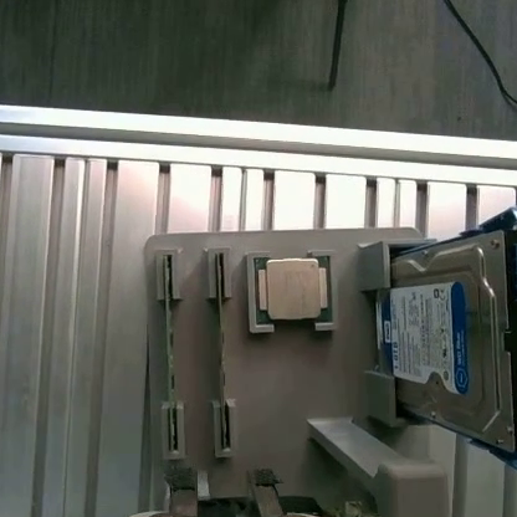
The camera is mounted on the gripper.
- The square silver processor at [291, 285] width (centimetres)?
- Roughly 4.9 cm.
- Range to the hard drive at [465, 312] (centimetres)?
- Looks like 24.7 cm.
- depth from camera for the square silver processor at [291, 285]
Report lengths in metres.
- Looks like 0.350 m.
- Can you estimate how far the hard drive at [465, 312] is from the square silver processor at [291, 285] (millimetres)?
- About 125 mm apart.
